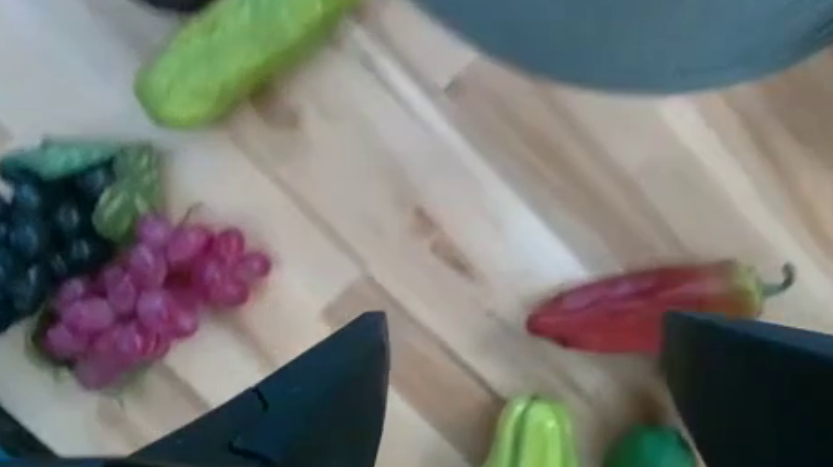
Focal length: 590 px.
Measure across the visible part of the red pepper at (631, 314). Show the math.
Physical span ~ 15.4 cm
Edge pixels: (533, 333), (790, 285)
Span in the image = sqrt((790 - 533)**2 + (333 - 285)**2) = 261 px
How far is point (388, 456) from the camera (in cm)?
36.0
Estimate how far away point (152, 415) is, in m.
0.354
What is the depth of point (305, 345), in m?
0.347
